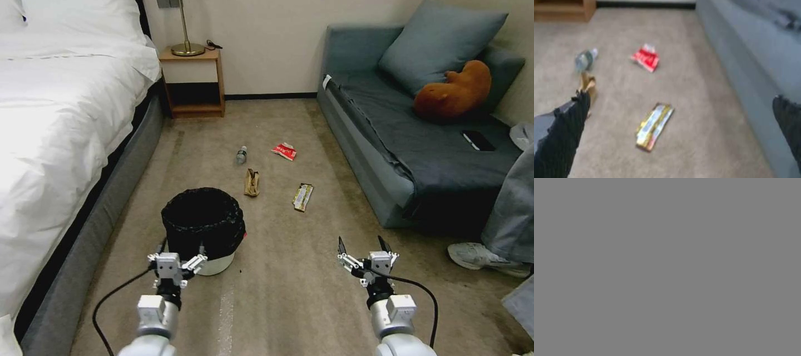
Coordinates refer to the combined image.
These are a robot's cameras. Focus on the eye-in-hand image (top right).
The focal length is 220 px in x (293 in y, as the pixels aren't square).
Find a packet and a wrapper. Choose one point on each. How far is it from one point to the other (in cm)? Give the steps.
Packet: at (646, 57), depth ≈ 106.9 cm
Wrapper: at (654, 126), depth ≈ 72.7 cm
Gap across the image ≈ 22.8 cm
Depth gap = 106.9 - 72.7 = 34.2 cm
Total distance = sqrt(gap across the image^2 + depth gap^2) = sqrt(22.8^2 + 34.2^2) = 41.1 cm
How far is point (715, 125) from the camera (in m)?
0.760
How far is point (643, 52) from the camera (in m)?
1.089
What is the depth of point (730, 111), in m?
0.818
